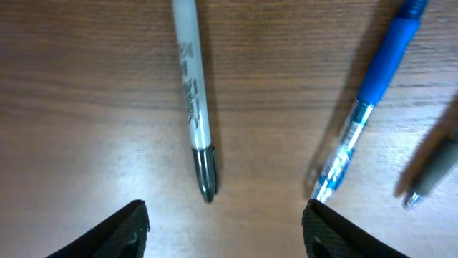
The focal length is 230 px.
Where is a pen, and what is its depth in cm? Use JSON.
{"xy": [184, 10], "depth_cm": 10.9}
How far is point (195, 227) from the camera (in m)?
0.198
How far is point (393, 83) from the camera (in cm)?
12.4
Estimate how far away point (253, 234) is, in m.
0.197
